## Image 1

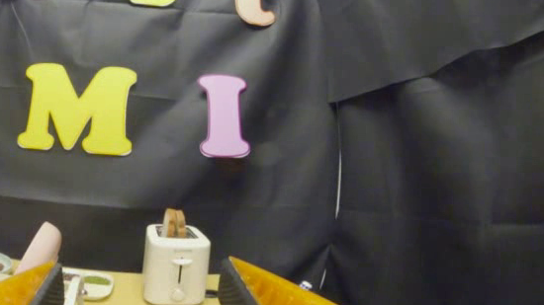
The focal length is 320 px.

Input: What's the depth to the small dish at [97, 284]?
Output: approx. 22.0in
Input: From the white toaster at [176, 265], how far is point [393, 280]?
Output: approx. 25.7in
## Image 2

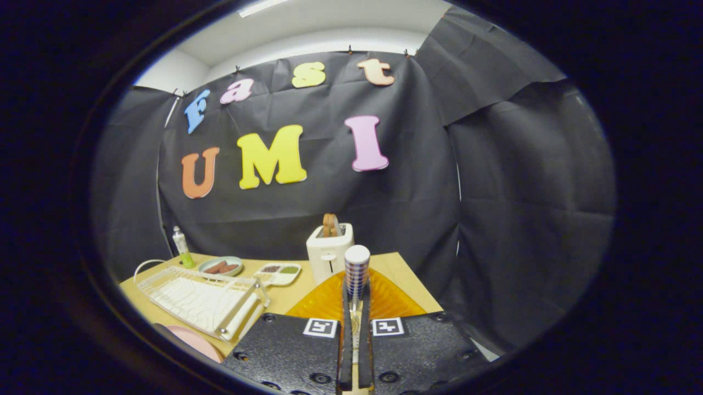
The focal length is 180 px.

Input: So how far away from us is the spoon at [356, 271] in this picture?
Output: approx. 3.6in
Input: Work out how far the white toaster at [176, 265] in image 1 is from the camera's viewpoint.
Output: approx. 21.2in
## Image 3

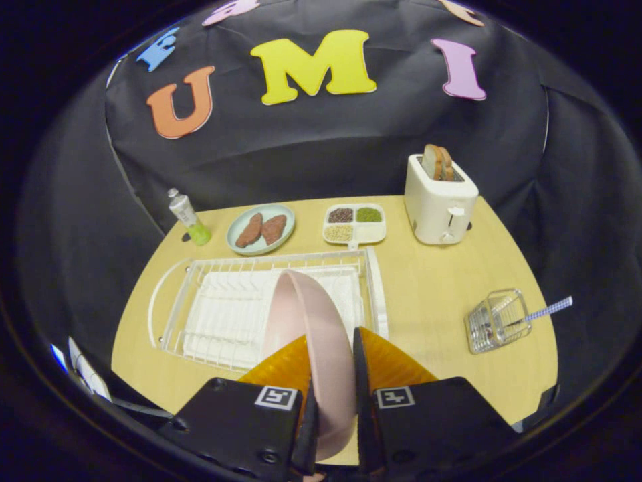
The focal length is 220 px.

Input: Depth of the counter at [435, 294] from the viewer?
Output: approx. 14.5in
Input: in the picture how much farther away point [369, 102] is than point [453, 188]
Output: approx. 5.6in
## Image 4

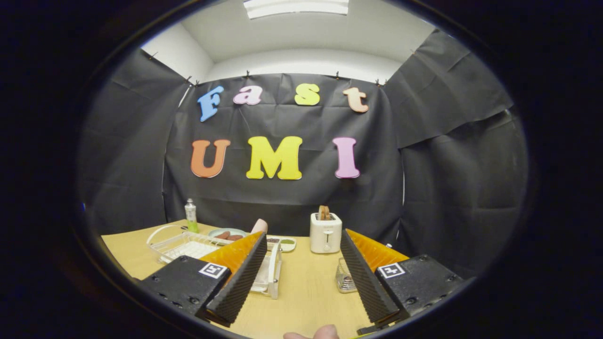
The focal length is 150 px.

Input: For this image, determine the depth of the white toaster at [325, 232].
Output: approx. 20.9in
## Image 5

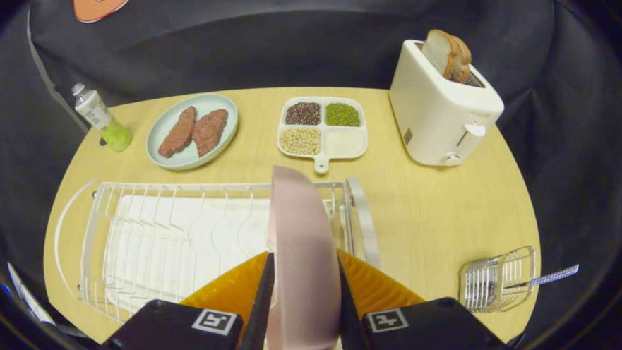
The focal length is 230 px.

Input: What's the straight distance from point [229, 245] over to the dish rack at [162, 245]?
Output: approx. 4.8in
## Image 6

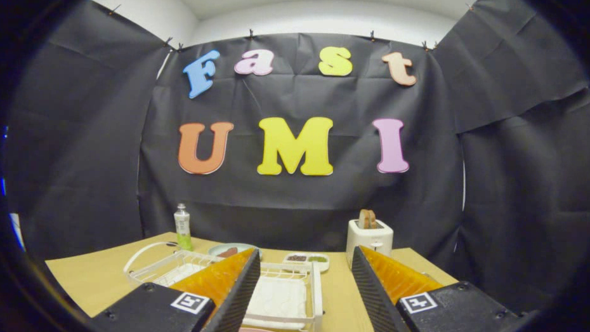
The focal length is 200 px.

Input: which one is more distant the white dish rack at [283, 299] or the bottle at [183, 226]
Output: the bottle
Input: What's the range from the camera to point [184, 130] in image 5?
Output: approx. 16.5in
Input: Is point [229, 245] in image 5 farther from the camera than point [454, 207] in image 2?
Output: nope
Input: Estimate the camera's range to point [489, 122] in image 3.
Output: approx. 17.8in
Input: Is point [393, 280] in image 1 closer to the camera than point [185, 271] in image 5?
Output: nope
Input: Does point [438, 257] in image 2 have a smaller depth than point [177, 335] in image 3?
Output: nope
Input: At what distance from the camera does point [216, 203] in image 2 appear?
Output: approx. 27.2in
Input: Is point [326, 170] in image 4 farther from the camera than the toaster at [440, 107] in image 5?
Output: yep
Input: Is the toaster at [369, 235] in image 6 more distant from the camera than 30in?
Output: nope
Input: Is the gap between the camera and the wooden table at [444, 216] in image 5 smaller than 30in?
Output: yep
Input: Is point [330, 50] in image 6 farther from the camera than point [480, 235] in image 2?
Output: yep
